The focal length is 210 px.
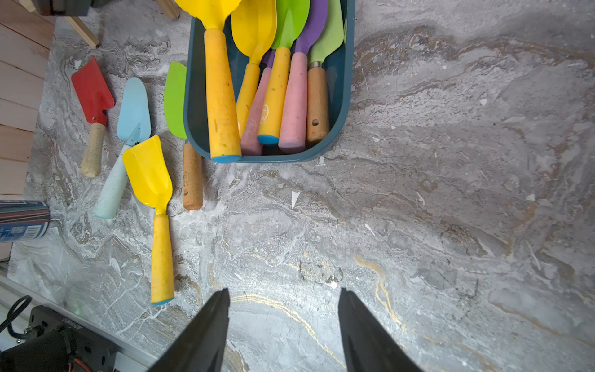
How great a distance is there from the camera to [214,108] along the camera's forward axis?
0.16 m

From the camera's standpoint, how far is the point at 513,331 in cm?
17.1

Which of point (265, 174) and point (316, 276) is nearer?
point (316, 276)

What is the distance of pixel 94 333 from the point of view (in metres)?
0.31

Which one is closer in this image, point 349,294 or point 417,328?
point 349,294

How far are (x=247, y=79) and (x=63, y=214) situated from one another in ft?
1.33

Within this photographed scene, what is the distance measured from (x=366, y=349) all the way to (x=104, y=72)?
0.51m

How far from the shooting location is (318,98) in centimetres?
20.2

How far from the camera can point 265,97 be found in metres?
0.21

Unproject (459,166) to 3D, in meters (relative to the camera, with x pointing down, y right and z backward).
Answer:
(-0.015, 0.161, -0.193)

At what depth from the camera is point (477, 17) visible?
0.651 feet

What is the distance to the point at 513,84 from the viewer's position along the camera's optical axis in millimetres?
185

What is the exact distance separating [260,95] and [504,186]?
24.1 cm

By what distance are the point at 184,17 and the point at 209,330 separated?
395 mm

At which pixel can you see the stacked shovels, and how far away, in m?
(299, 93), 0.201 m

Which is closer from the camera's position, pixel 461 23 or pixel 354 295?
pixel 354 295

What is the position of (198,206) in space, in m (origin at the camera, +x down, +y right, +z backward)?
(0.025, -0.103, -0.246)

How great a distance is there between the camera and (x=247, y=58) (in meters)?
0.27
